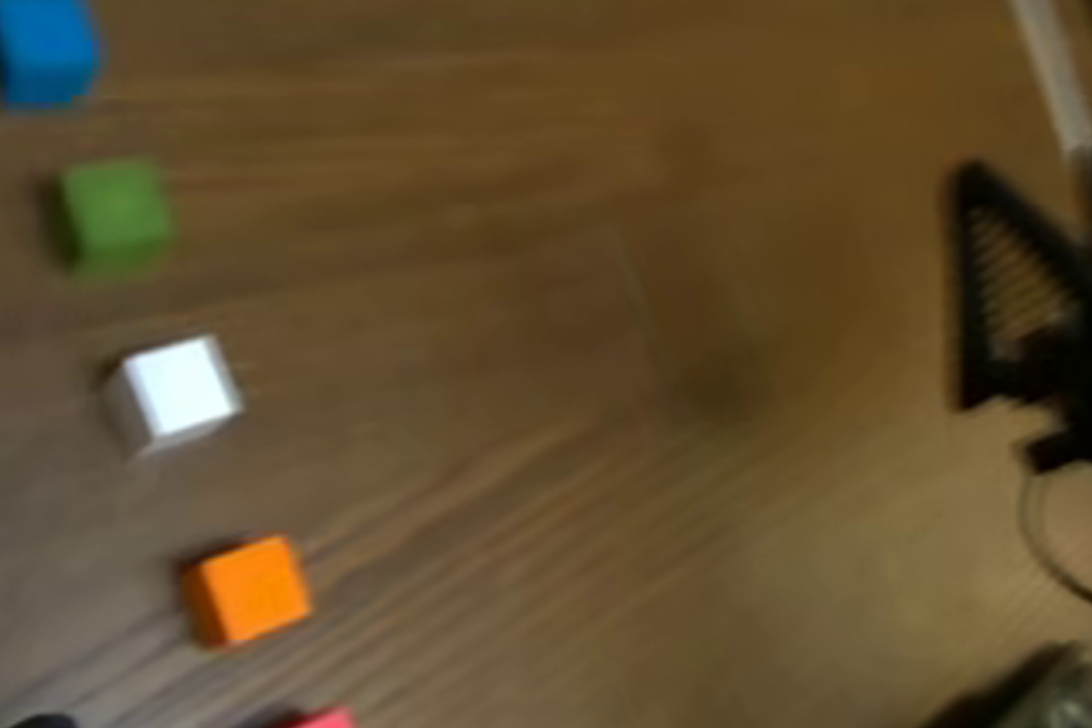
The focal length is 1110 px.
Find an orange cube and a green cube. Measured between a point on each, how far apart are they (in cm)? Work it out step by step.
Orange cube: at (250, 600), depth ≈ 33.3 cm
Green cube: at (120, 226), depth ≈ 35.2 cm
Difference across the image ≈ 12.5 cm
Depth difference = 35.2 − 33.3 = 1.9 cm
Straight-line distance = √(difference across the image² + depth difference²) = √(12.5² + 1.9²) = 12.6 cm
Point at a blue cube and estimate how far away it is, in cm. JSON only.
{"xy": [45, 42], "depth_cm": 34.5}
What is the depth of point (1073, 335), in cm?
33.4
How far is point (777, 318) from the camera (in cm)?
55.4
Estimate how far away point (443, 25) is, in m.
0.484
